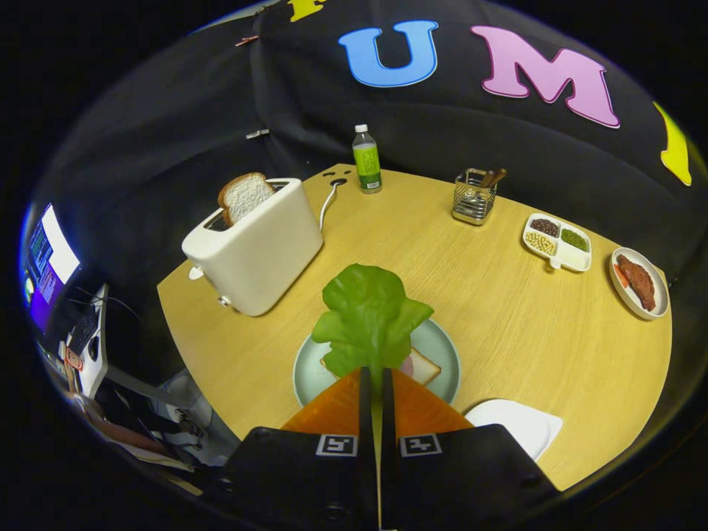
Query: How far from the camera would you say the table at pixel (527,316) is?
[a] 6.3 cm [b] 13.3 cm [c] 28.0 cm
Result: [c]
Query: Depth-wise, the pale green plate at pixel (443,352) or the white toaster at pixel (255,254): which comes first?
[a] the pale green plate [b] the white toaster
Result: [a]
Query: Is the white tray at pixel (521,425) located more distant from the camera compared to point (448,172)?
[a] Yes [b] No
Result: [b]
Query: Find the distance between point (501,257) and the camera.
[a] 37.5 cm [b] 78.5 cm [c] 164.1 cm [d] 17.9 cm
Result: [a]
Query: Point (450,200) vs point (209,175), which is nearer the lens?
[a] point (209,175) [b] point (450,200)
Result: [b]
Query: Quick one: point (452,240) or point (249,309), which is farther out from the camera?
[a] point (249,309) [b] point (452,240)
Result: [b]
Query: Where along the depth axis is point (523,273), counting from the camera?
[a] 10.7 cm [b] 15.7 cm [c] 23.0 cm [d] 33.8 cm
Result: [d]
